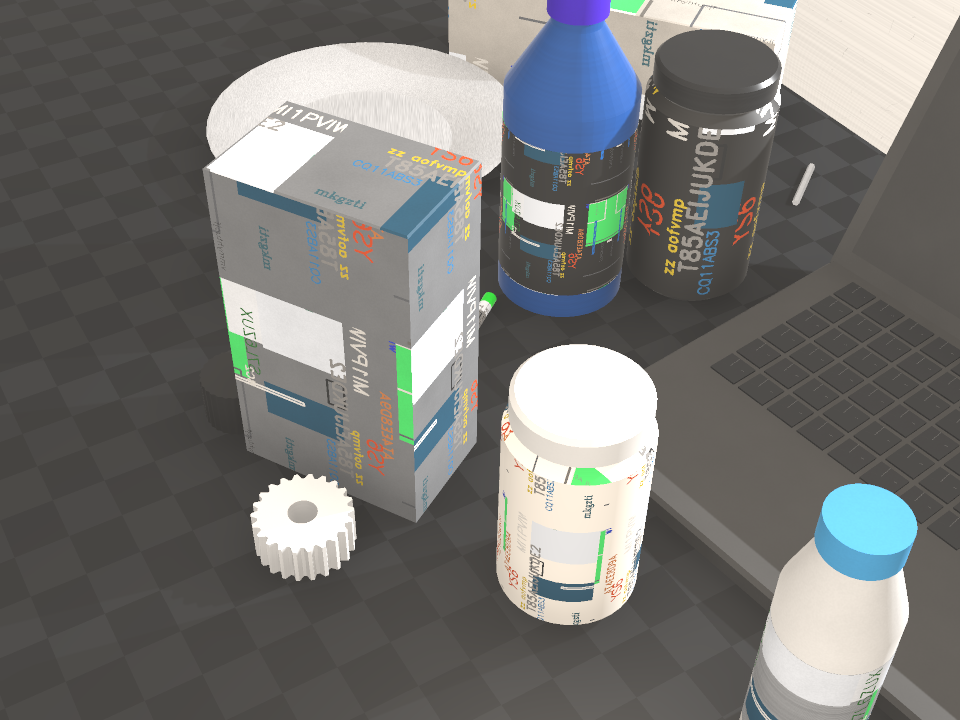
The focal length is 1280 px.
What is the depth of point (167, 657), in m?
0.53
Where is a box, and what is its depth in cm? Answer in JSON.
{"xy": [351, 302], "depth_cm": 50.9}
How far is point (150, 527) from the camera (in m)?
0.58
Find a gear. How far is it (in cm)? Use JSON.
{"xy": [304, 527], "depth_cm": 55.3}
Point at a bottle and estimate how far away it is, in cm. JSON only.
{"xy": [836, 612], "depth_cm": 41.7}
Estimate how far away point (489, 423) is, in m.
0.63
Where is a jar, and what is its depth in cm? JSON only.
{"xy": [574, 482], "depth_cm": 47.6}
